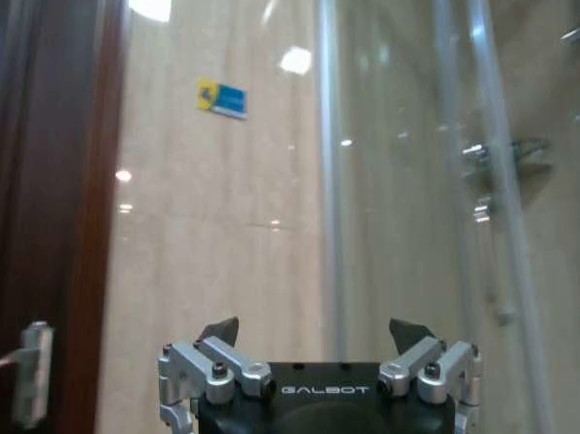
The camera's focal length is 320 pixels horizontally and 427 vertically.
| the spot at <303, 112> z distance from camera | 91cm |
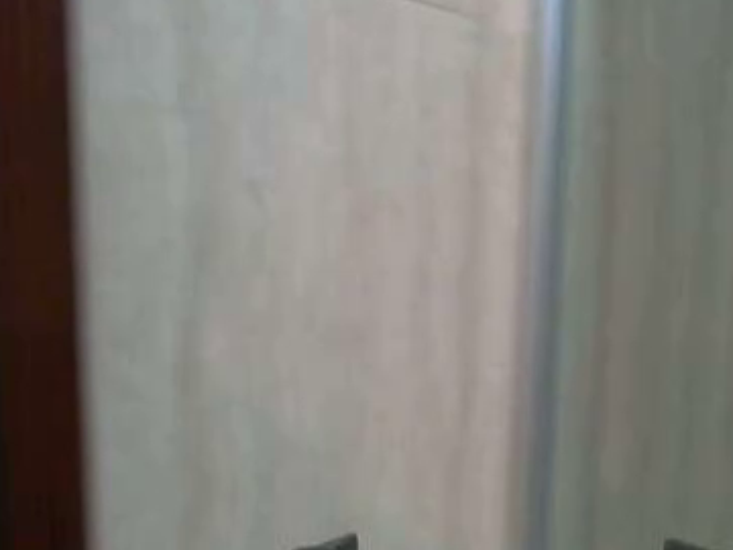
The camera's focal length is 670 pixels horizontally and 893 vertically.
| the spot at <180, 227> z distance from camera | 61cm |
